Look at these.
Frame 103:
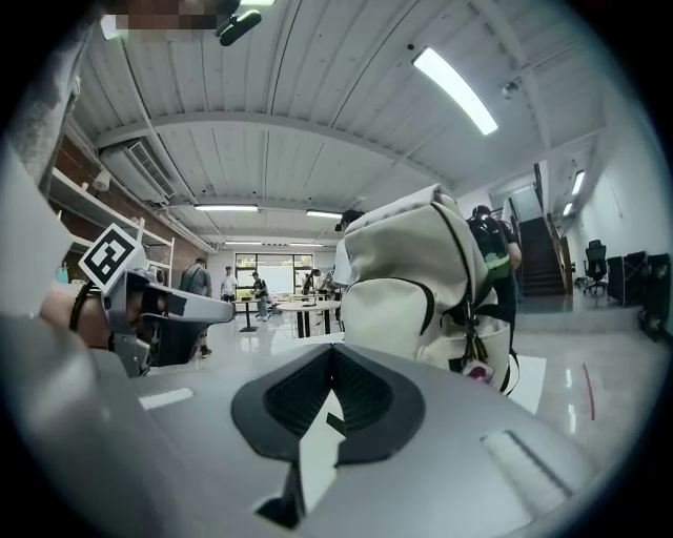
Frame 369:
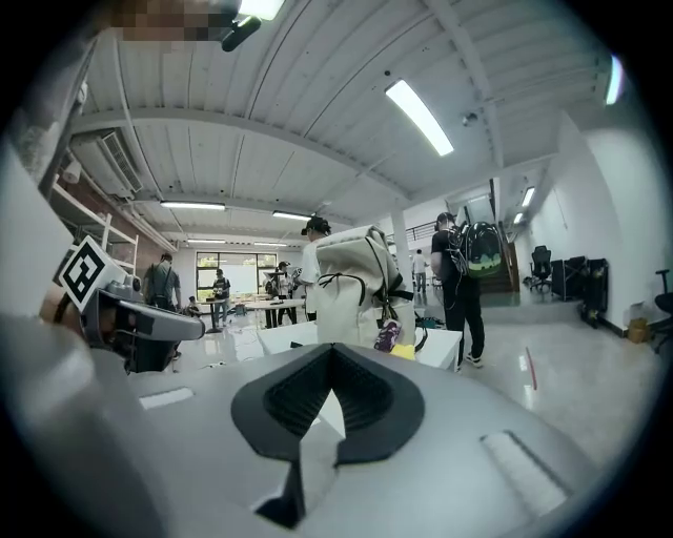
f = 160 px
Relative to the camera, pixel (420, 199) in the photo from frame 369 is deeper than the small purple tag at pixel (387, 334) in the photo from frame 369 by 2.72 m.
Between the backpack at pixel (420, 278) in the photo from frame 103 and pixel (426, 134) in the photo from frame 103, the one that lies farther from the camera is pixel (426, 134) in the photo from frame 103.
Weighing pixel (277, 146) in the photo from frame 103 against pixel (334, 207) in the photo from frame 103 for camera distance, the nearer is pixel (277, 146) in the photo from frame 103.
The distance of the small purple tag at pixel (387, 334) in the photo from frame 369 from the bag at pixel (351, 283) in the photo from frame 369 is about 0.17 m.
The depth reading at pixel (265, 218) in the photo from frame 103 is 3.92 m.
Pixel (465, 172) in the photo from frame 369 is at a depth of 2.28 m.
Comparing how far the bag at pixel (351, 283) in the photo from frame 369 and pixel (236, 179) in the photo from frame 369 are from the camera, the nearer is the bag at pixel (351, 283) in the photo from frame 369.
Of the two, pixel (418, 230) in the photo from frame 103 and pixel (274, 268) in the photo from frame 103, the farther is pixel (274, 268) in the photo from frame 103.
